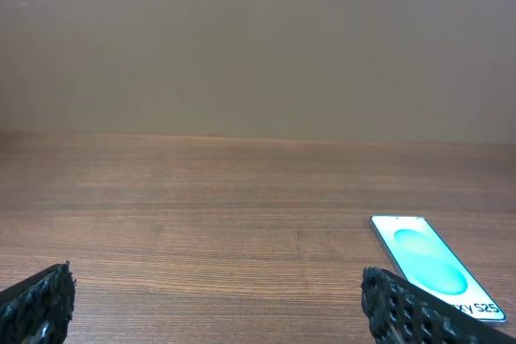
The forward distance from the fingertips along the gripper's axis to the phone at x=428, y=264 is 179 millimeters.
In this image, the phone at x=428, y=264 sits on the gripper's right.
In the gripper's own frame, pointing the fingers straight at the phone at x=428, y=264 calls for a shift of 217 millimeters right and 158 millimeters down.
